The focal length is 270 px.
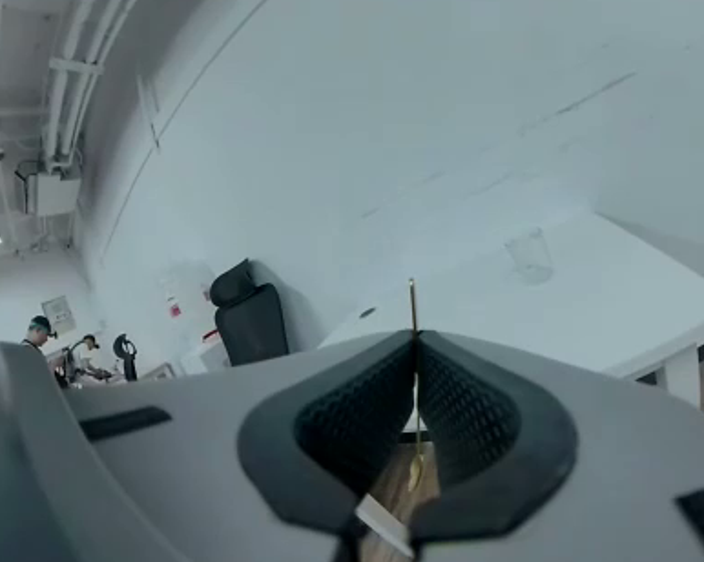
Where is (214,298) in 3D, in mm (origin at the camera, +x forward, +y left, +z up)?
(1459, 709, -110)

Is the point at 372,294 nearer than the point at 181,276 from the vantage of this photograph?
Yes

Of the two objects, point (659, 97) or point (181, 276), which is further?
point (181, 276)

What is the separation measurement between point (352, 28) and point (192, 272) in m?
1.504

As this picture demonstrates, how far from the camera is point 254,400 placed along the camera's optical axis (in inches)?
2.79

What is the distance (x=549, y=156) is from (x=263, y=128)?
1123 millimetres

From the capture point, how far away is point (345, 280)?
1.141 metres

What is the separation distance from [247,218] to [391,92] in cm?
88.9

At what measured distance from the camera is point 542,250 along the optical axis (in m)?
0.470

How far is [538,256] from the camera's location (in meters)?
0.478

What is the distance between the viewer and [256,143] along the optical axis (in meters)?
1.124

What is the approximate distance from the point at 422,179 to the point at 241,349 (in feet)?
3.926

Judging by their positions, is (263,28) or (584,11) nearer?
(584,11)

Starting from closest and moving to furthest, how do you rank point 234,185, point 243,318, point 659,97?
point 659,97 < point 234,185 < point 243,318

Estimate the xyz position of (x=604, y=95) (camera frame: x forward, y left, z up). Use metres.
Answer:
(0.440, -0.699, 0.487)

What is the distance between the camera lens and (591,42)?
386 mm

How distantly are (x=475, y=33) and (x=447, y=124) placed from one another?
312 millimetres

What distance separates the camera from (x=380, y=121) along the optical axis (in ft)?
2.673

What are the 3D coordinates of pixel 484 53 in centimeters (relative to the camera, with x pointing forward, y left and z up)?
(56.2, -36.7, 66.2)

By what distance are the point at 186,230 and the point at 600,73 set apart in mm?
2128

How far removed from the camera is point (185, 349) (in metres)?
1.596

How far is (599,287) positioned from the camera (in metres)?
0.340

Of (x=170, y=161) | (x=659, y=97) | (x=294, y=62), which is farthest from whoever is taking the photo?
(x=170, y=161)
